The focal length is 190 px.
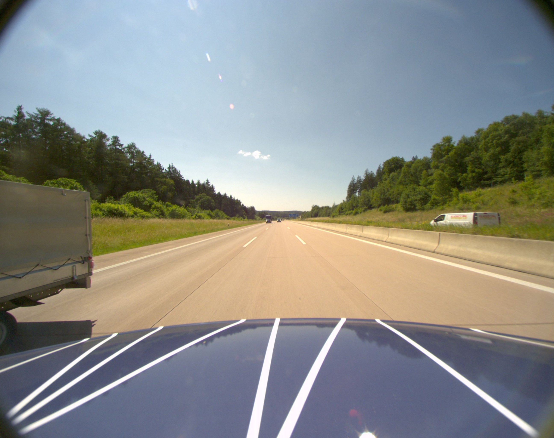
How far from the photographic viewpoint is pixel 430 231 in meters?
8.44

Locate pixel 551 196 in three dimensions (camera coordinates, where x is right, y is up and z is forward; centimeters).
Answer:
(3570, 324, 2538)

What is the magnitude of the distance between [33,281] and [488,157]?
6623cm

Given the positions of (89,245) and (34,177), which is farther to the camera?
(34,177)

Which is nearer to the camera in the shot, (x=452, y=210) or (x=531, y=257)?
(x=531, y=257)

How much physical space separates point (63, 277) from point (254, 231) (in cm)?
2221

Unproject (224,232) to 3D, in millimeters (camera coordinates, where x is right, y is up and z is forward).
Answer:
(-6968, -1489, 25274)

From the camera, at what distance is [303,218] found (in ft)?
199

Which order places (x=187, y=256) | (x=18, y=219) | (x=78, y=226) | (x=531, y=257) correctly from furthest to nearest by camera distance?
(x=187, y=256) → (x=531, y=257) → (x=78, y=226) → (x=18, y=219)

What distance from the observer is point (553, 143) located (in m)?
32.9

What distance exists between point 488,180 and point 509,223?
150 feet

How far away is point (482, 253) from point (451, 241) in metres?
1.14

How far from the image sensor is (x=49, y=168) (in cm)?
4621

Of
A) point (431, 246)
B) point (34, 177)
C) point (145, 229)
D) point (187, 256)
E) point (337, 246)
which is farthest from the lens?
point (34, 177)

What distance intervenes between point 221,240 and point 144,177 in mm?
68099

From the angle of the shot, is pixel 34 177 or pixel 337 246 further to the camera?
pixel 34 177

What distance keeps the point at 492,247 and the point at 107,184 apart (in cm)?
7630

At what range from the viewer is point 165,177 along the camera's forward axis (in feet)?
259

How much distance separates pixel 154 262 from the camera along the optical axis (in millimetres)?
7971

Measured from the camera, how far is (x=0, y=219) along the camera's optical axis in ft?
7.54

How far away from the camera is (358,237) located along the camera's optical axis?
14.7m

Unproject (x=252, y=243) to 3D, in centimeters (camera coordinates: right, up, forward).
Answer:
(-174, -152, 1317)

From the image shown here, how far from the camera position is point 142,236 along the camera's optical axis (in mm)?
16722
